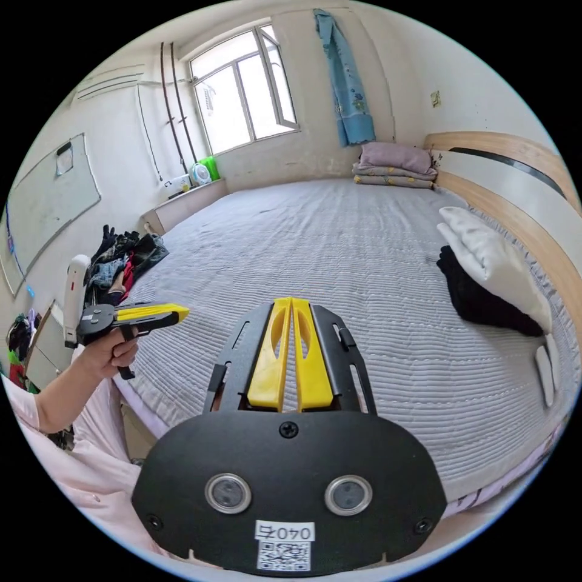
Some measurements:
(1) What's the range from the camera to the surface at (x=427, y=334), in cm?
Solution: approx. 21.5 cm
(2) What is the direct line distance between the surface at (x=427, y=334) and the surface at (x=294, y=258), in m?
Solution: approx. 0.349 m
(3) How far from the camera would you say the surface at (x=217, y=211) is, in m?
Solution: approx. 1.159 m
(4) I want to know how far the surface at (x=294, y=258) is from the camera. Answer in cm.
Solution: approx. 44.5 cm
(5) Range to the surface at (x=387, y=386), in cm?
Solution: approx. 18.0 cm
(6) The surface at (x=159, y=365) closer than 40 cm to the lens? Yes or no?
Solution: yes
